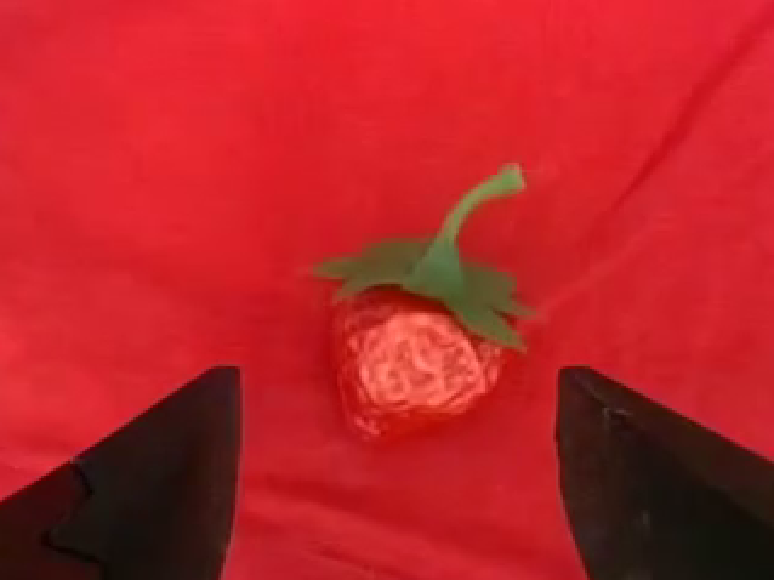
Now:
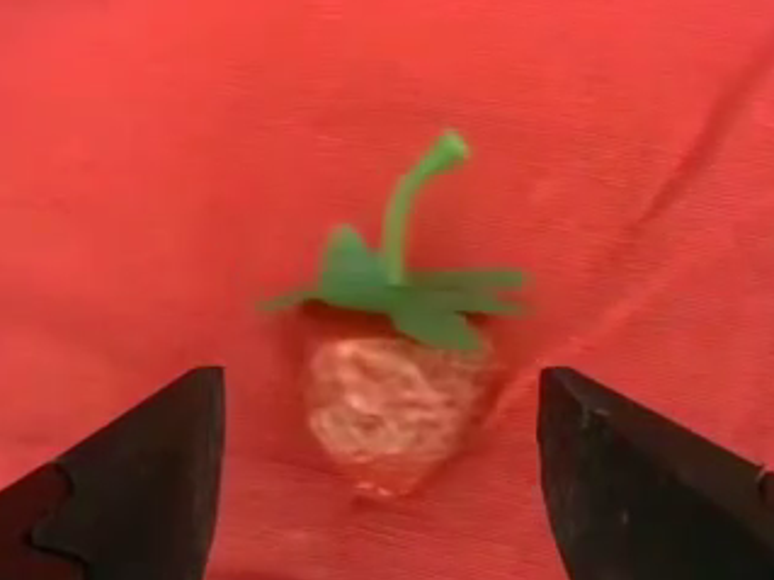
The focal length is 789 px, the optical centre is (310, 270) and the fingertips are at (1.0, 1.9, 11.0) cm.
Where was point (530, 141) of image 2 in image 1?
[534, 132]
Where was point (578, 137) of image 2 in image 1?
[574, 127]
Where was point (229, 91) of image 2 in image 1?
[290, 89]
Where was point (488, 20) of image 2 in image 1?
[505, 34]
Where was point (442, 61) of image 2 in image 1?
[466, 67]
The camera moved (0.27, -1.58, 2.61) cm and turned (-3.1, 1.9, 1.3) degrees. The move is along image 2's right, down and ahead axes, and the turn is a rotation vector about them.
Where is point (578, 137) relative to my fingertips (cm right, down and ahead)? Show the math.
Match in image 1: (574, 127)
Lens distortion: small
Corrected for the turn = (574, 127) rotated by (3.1, -1.9, -1.3) degrees = (544, 78)
Disparity in y = 78 - 137 = -59 px
Pixels from centre = 78 - 270 = -192 px
Depth = (focal length * move down - pixels from centre * move ahead) / disparity = (789 * (-1.58) - (-192) * 2.61) / (-59) = (-1246.62 - (-501.12)) / (-59) = -745.5 / (-59) = 12.6 cm
Right of the camera = (x - centre x) * depth / focal length = (578 - 310) * 12.6 / 789 = 4.3 cm
Down from the camera = (y - centre y) * depth / focal length = (137 - 270) * 12.6 / 789 = -2.1 cm
From the fingertips = (right, down, depth) - fingertips = (4.3, -2.1, 12.6) - (1.0, 1.9, 11.0) = (3.3, -4.0, 1.6) cm
Would the fingertips close on that exact spot? no
